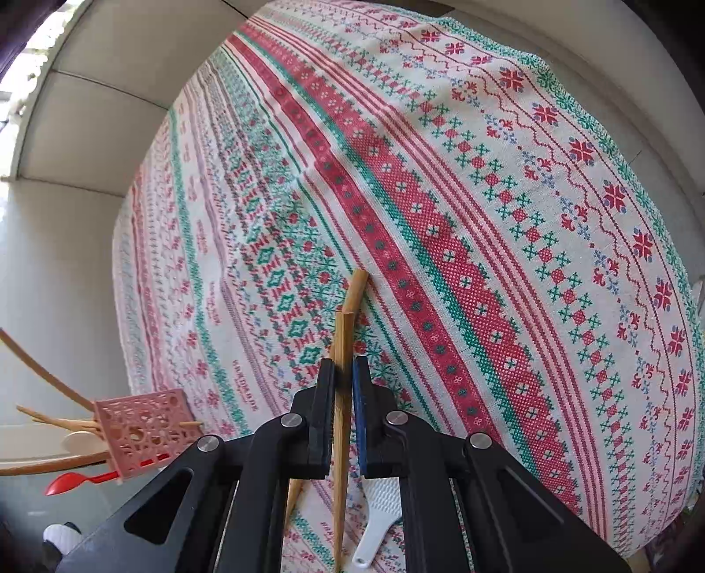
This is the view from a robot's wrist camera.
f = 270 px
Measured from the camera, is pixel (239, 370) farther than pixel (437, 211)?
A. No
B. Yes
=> B. Yes
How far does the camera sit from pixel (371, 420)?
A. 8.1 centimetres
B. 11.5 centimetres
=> A. 8.1 centimetres
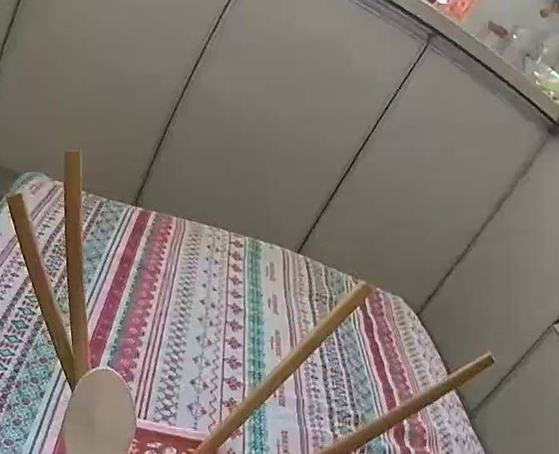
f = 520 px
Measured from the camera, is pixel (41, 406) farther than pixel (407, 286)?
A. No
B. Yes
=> A. No
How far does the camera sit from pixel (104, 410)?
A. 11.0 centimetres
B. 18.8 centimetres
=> B. 18.8 centimetres
